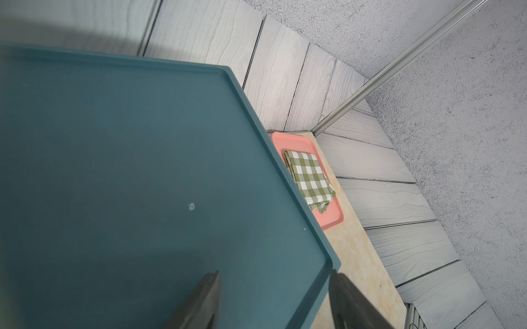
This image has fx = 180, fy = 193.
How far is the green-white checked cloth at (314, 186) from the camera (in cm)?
52.3
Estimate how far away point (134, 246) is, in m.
0.093
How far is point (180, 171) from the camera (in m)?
0.122
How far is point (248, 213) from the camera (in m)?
0.136
